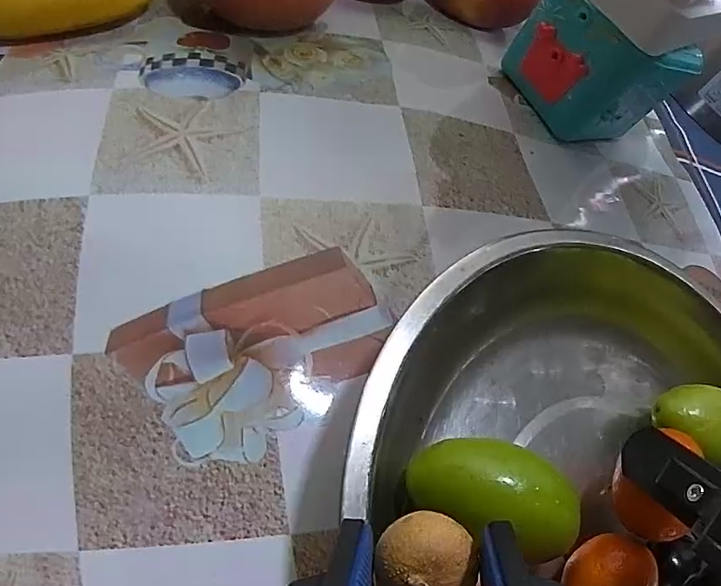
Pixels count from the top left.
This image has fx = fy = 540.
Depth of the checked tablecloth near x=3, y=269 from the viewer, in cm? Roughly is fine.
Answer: 16 cm.
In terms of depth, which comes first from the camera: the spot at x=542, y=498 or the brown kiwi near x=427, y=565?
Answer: The brown kiwi near x=427, y=565.
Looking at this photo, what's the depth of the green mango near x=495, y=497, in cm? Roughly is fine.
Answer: 14 cm.
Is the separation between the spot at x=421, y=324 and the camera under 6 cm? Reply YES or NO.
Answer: NO.
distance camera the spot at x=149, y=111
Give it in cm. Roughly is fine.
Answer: 21 cm.
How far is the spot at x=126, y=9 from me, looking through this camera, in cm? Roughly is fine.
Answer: 22 cm.
